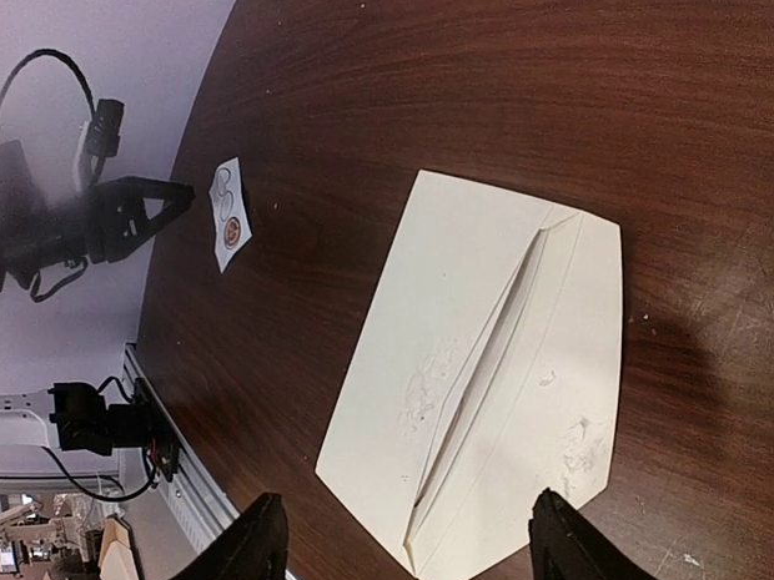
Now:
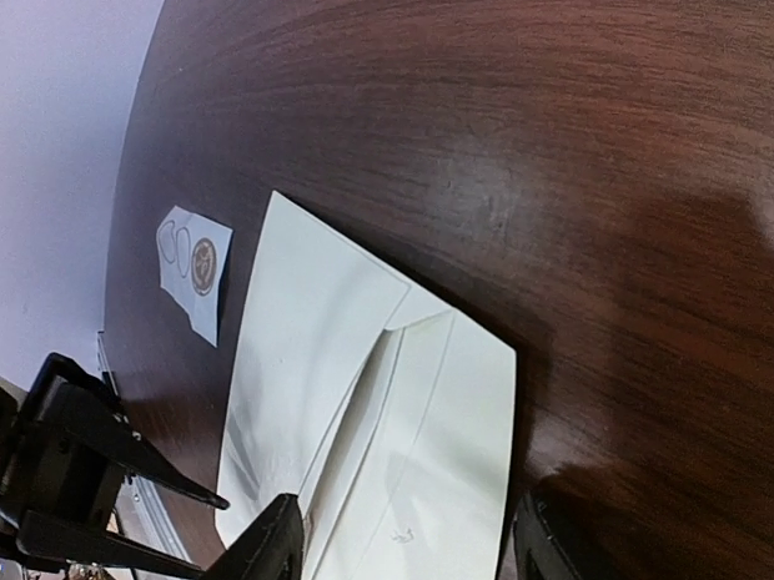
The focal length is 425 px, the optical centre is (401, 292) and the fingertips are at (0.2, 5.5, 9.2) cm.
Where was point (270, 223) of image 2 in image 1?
[418, 192]
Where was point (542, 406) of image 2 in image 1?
[639, 261]
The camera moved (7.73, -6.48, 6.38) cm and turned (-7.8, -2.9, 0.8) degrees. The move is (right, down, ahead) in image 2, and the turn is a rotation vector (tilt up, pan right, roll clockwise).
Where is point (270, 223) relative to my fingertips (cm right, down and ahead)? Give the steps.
Same point in image 1: (418, 192)
Lens distortion: small
With the camera's turn undone = (418, 192) rotated by (7.8, 2.9, -0.8) degrees = (439, 128)
Parallax in x = 439 - 270 = 169 px
Pixels from centre = 439 - 401 = 38 px
Depth = (focal length · move right - pixels from centre · move ahead) / parallax = (425 · 7.73 - 38 · 6.38) / 169 = (3285.25 - 242.44) / 169 = 3042.81 / 169 = 18.0 cm
Right of the camera ≈ -5.8 cm
Down from the camera ≈ -3.1 cm
From the fingertips = (right, down, depth) - fingertips = (-5.8, -3.1, 18.0) - (0.2, 5.5, 9.2) = (-6.0, -8.6, 8.8) cm
Between the fingers? no
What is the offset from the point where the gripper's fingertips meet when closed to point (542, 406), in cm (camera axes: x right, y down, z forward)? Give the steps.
Same point in image 1: (639, 261)
Lens distortion: large, but it mostly cancels out here
With the camera's turn undone = (639, 261) rotated by (7.8, 2.9, -0.8) degrees = (673, 196)
Parallax in y = 196 - 406 = -210 px
Pixels from centre = 196 - 292 = -96 px
Depth = (focal length · move down - pixels from centre · move ahead) / parallax = (425 · (-6.48) - (-96) · 6.38) / (-210) = (-2754 - (-612.48)) / (-210) = -2141.52 / (-210) = 10.2 cm
Right of the camera ≈ 3.6 cm
Down from the camera ≈ 2.9 cm
From the fingertips = (right, down, depth) - fingertips = (3.6, 2.9, 10.2) - (0.2, 5.5, 9.2) = (3.4, -2.6, 1.0) cm
Between the fingers? no
